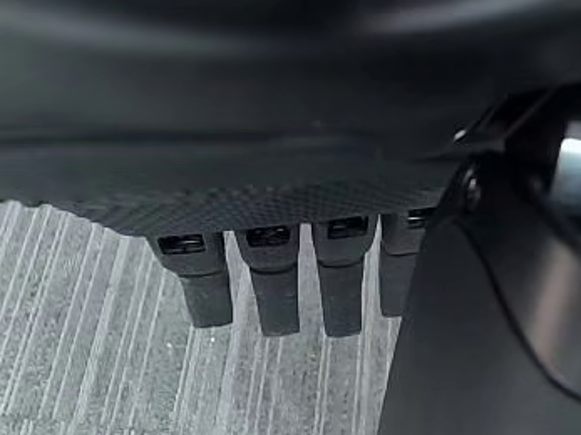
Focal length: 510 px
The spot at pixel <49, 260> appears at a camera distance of 23.1 inches.
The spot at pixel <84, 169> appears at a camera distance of 2.6 inches.
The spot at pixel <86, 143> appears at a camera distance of 2.5 inches.
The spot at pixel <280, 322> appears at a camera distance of 6.6 inches.
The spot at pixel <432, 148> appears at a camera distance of 2.6 inches.
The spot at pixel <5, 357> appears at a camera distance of 21.3 inches.
